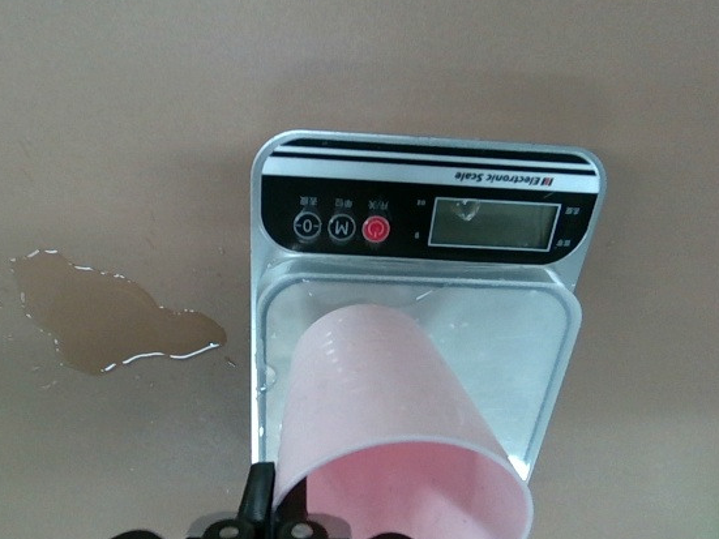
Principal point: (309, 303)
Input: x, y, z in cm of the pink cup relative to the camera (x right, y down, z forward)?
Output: (2.1, 3.0, 11.8)
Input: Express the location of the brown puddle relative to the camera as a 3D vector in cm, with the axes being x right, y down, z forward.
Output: (-10.2, 0.9, 25.6)
